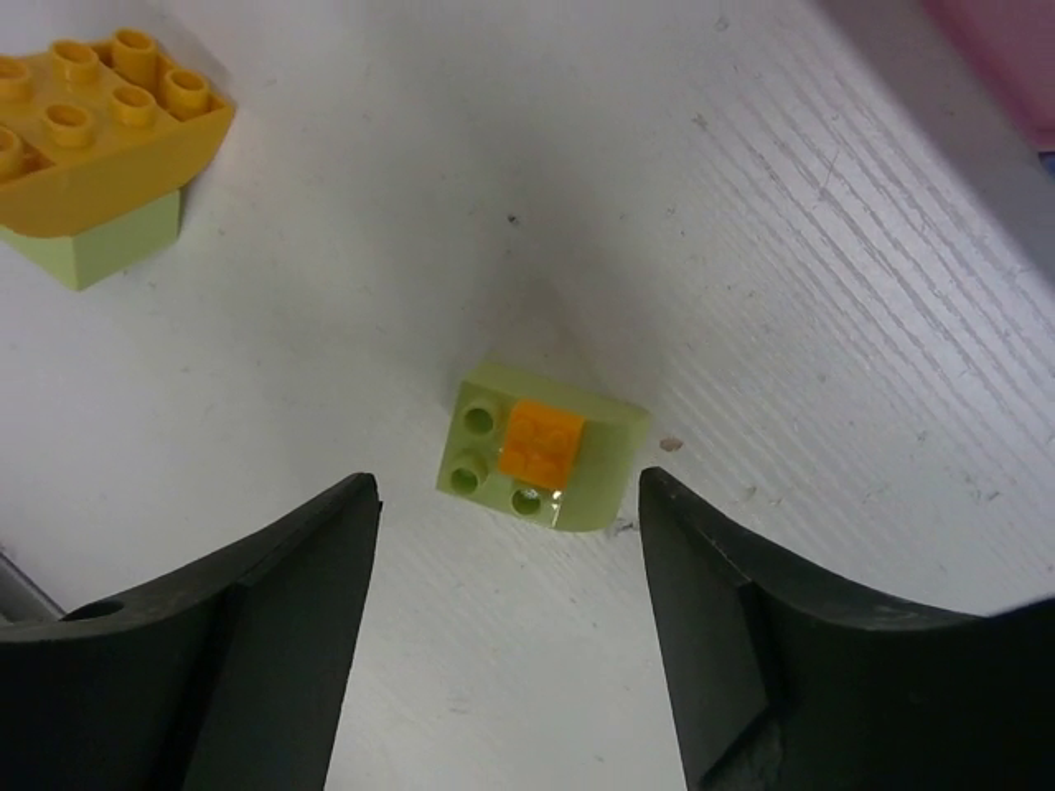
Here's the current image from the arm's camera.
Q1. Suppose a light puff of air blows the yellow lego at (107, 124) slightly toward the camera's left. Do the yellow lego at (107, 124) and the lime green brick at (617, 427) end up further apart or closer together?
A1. further apart

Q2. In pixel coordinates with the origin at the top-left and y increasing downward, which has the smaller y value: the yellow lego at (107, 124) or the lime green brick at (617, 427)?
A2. the yellow lego

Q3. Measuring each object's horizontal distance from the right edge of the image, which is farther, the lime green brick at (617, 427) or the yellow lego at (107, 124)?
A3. the yellow lego

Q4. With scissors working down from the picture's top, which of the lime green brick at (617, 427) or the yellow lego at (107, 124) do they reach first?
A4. the yellow lego

